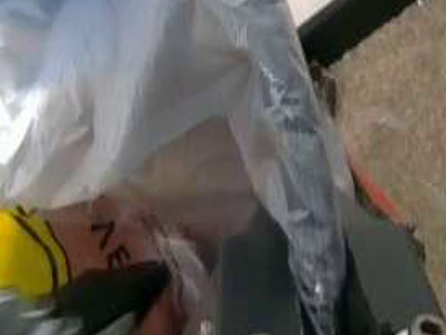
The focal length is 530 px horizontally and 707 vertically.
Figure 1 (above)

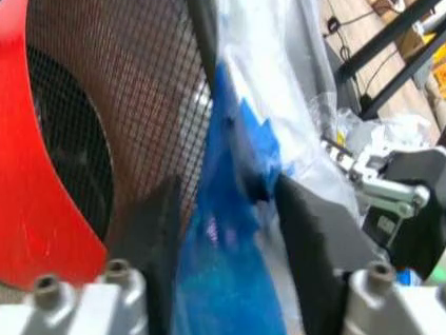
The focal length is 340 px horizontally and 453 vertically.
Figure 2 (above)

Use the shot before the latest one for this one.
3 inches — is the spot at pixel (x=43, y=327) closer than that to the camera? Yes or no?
no

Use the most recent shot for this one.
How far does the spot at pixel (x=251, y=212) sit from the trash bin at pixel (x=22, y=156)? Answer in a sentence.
distance from the trash bin at pixel (x=22, y=156) to the spot at pixel (x=251, y=212) is roughly 5.6 inches

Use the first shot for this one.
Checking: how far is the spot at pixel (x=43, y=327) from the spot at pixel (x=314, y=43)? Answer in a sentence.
The distance separating the spot at pixel (x=43, y=327) and the spot at pixel (x=314, y=43) is roughly 15.4 inches.

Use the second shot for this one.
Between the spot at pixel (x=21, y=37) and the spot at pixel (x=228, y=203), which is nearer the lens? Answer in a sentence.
Between the spot at pixel (x=228, y=203) and the spot at pixel (x=21, y=37), the one that comes first in depth is the spot at pixel (x=228, y=203).

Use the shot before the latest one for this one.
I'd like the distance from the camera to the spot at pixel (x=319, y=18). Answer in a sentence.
From the lens, the spot at pixel (x=319, y=18) is about 19.9 inches away.

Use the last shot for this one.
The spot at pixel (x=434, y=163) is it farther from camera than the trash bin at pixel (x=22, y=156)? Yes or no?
yes

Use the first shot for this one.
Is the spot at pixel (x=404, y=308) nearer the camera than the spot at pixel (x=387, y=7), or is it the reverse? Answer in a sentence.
Between the spot at pixel (x=404, y=308) and the spot at pixel (x=387, y=7), the one that comes first in depth is the spot at pixel (x=404, y=308).

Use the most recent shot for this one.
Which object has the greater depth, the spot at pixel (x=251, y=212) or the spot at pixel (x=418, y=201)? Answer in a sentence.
Comparing how far the spot at pixel (x=251, y=212) and the spot at pixel (x=418, y=201) are from the camera, the farther is the spot at pixel (x=418, y=201).

